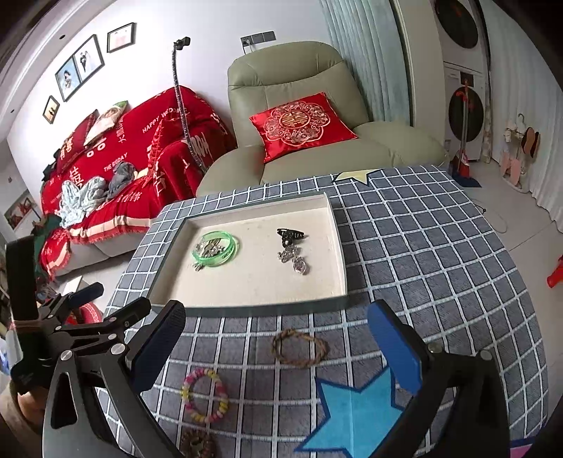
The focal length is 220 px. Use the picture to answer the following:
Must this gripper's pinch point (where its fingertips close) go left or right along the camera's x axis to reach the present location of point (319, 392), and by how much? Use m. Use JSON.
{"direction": "right", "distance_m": 0.044}

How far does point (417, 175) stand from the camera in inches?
15.77

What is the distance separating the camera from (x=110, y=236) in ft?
3.533

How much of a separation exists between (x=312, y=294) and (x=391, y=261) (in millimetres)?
123

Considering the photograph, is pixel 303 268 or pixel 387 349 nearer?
pixel 387 349

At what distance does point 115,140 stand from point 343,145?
5.608 feet

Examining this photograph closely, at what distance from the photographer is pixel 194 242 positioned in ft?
1.356

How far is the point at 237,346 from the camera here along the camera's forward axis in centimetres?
24.3

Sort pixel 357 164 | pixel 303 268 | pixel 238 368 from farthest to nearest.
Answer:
pixel 357 164
pixel 303 268
pixel 238 368

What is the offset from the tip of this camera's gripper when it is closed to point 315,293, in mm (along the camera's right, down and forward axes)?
(50, 31, 142)

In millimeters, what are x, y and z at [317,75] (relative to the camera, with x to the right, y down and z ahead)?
(241, -957, 972)

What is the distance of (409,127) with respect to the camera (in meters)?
0.741

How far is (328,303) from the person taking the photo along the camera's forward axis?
233 mm

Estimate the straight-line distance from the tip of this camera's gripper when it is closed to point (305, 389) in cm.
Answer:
13.8

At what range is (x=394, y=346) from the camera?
74 millimetres

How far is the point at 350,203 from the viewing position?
1.266 ft

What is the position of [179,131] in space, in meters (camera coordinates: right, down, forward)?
(-0.529, -0.602, 1.000)

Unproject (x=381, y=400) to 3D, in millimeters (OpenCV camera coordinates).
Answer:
(107, 162, 156)

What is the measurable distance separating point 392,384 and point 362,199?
32.2cm

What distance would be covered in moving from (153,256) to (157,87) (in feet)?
5.647

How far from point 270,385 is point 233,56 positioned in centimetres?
188.7

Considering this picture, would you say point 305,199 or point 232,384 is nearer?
point 232,384

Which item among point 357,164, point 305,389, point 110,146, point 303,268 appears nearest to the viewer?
point 305,389

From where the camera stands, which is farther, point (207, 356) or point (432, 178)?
point (432, 178)

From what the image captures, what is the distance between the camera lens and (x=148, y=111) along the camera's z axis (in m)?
1.205

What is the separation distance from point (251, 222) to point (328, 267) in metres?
0.183

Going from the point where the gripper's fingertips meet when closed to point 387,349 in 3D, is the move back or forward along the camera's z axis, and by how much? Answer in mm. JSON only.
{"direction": "back", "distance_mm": 50}
